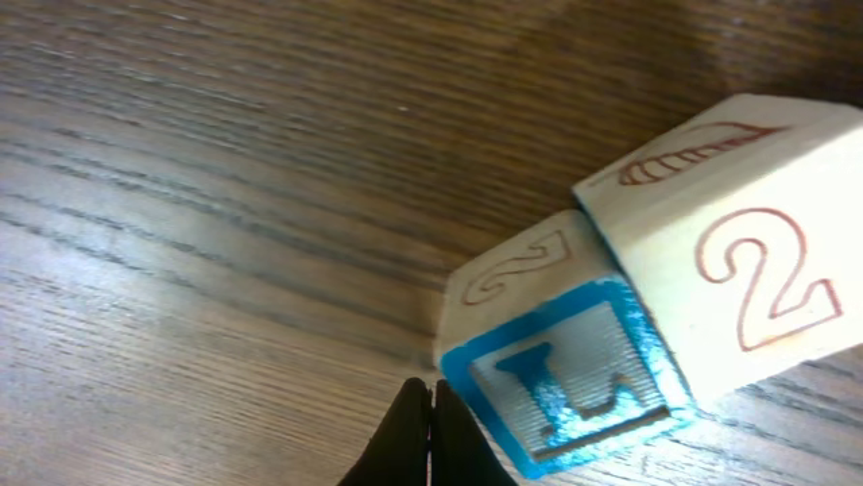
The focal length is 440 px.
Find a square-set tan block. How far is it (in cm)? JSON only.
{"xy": [723, 207], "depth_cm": 6.1}
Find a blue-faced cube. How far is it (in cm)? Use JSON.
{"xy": [556, 362], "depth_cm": 7.1}
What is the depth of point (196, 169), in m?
0.09
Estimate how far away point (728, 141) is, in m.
0.07
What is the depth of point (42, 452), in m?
0.14
